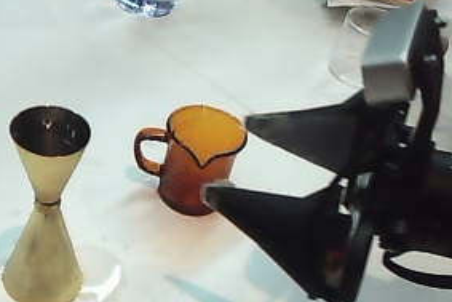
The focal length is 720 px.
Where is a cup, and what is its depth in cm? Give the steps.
Position in the image: (202, 136)
Endpoints: (161, 198), (207, 106)
Span in the image = sqrt((207 - 161)^2 + (198 - 106)^2) = 103 px
True span ≈ 7.4 cm
Distance from the camera = focal length * true span / span in the image = 720 * 7.4 / 103 = 51.7 cm
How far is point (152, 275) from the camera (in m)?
0.491
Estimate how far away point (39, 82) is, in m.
0.612
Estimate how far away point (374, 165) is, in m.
0.390
